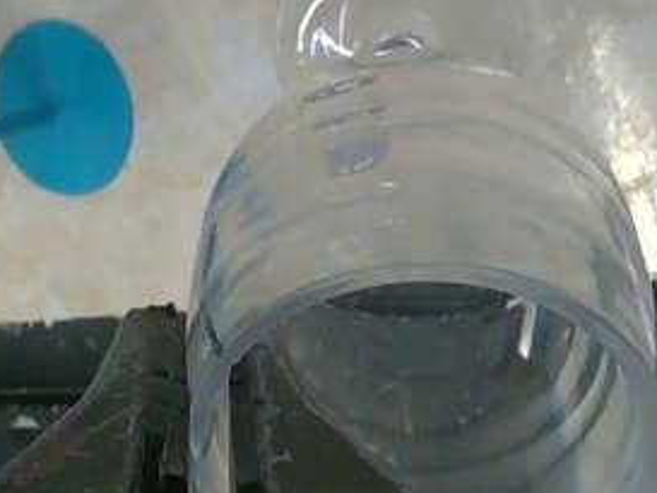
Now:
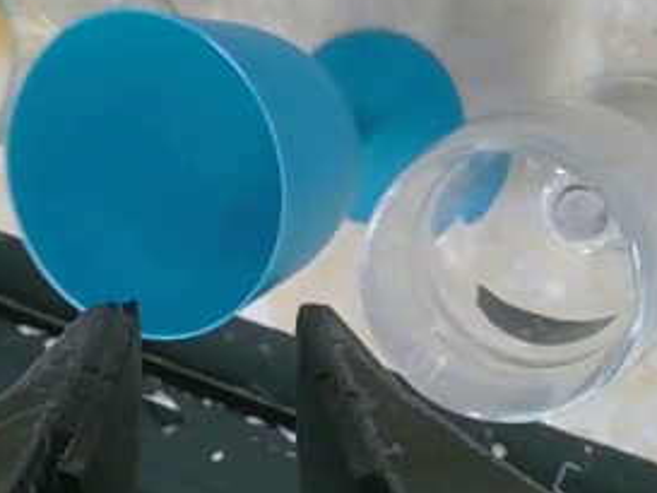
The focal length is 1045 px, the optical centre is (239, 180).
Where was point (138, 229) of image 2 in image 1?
out of view
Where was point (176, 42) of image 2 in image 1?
out of view
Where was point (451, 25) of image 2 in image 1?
out of view
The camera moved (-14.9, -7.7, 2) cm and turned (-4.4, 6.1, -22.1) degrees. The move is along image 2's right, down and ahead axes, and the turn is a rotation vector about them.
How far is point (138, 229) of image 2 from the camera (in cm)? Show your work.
Same point in image 1: out of view, so can't triangulate
Depth ≈ 28.2 cm
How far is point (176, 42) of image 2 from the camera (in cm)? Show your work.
Same point in image 1: out of view, so can't triangulate
Depth ≈ 26.2 cm
